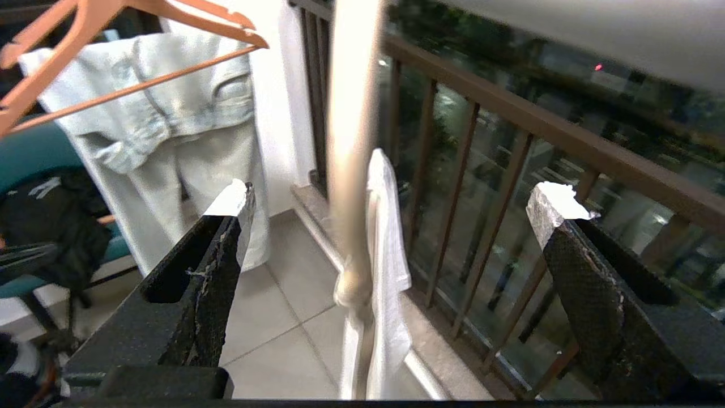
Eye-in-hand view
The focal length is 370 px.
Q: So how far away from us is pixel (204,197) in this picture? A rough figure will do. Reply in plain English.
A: It's 1037 mm away.
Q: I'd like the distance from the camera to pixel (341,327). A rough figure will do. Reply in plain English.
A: It's about 1479 mm away.
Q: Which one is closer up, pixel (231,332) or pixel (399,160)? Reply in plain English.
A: Pretty sure it's pixel (399,160).
